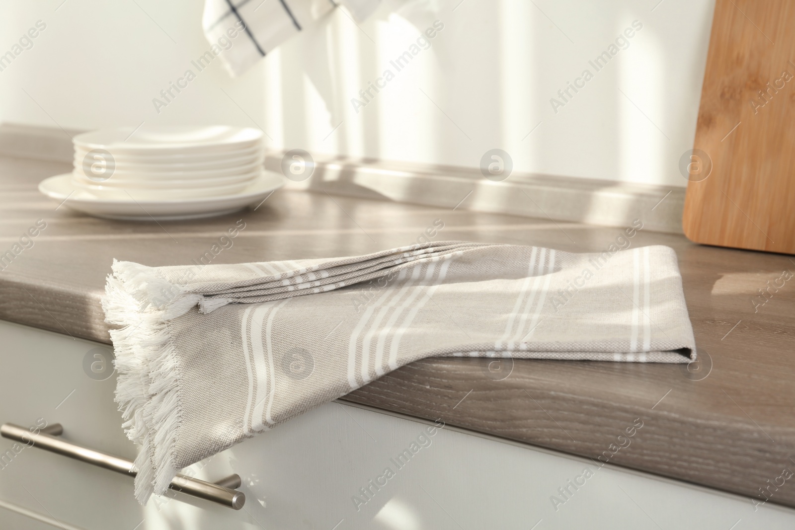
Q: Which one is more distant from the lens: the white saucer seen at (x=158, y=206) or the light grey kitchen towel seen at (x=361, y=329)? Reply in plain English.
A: I'd go with the white saucer.
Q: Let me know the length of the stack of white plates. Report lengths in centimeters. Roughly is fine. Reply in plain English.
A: About 26 cm.
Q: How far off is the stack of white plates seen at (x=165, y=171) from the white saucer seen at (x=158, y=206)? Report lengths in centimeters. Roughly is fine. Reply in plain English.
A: The distance is about 5 cm.
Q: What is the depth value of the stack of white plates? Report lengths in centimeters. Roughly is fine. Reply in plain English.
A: 115 cm from the camera.
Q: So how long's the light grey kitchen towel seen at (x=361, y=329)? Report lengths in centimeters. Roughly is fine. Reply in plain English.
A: It's 42 cm long.
